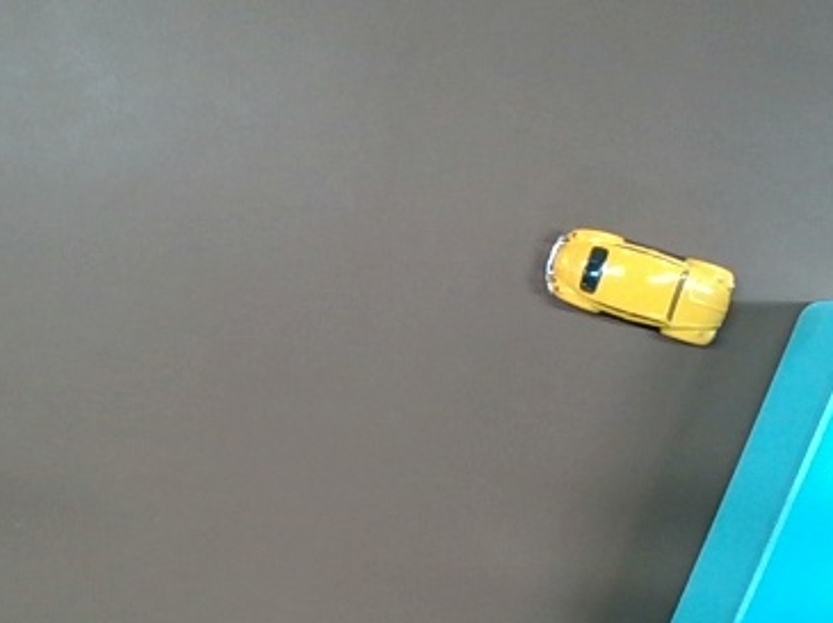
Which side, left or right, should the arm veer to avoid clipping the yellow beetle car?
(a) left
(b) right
a
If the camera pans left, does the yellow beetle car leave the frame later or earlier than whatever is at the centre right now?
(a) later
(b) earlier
b
